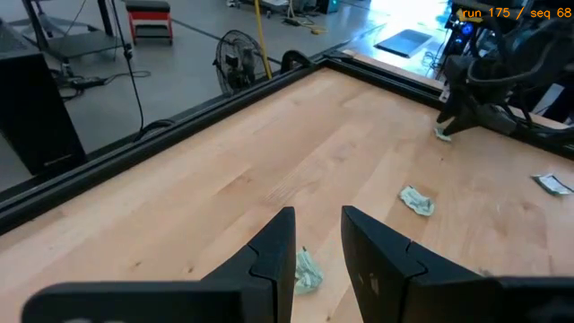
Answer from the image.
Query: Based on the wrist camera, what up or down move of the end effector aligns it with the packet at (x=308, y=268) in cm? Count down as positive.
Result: +14.6
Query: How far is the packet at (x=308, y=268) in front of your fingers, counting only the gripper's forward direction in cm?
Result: 14.6
